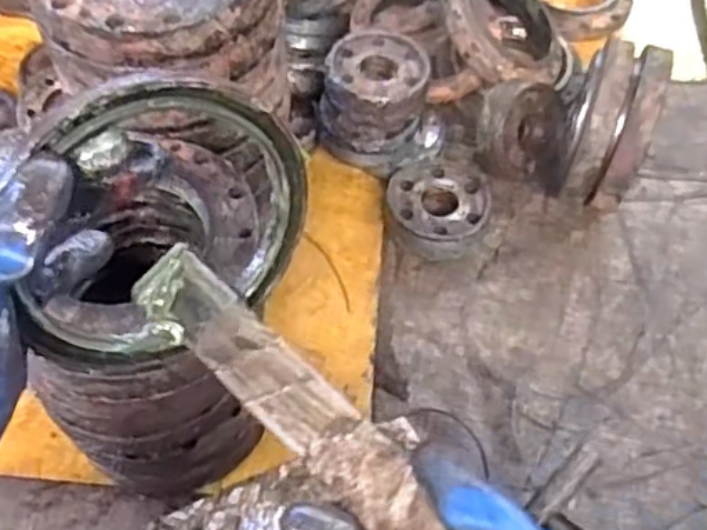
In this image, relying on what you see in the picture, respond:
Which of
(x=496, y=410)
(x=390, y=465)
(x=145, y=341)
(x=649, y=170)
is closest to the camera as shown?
(x=390, y=465)

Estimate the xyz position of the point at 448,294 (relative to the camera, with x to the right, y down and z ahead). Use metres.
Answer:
(0.107, 0.034, 0.947)

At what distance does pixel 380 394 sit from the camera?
864 millimetres

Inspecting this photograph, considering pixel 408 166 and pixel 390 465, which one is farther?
pixel 408 166

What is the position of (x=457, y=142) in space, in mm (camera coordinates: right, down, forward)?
(136, -159, 1077)

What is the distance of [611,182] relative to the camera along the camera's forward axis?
92.6 cm

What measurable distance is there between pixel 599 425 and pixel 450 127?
0.431 m

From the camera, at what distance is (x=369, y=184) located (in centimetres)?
103.0

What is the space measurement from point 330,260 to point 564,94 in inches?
15.49

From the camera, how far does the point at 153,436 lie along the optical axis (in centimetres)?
69.4

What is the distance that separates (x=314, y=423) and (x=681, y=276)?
2.350 ft

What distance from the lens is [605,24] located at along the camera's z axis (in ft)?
3.965

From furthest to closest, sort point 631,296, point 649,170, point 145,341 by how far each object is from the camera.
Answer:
point 649,170
point 631,296
point 145,341

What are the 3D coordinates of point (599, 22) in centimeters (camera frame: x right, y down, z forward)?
(35.9, -35.3, 120.4)

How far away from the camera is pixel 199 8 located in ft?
1.957

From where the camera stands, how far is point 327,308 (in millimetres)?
919

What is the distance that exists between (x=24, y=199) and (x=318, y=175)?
712 mm

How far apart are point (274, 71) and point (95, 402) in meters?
0.308

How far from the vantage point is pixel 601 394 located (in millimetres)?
883

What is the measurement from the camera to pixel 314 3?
3.328 feet

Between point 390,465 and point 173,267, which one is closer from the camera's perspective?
point 390,465

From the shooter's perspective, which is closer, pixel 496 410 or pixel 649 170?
pixel 496 410

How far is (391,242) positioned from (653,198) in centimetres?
34.7
